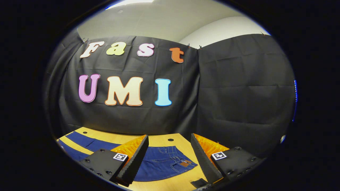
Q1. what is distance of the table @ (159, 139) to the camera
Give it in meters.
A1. 0.706 meters

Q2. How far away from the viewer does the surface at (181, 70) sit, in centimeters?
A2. 100.8 centimeters

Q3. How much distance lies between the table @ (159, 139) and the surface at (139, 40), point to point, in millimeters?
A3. 1338 millimeters

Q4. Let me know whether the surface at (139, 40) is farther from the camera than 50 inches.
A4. no

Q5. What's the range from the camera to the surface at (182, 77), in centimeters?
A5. 99.3 centimeters

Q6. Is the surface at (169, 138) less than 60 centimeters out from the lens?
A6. no

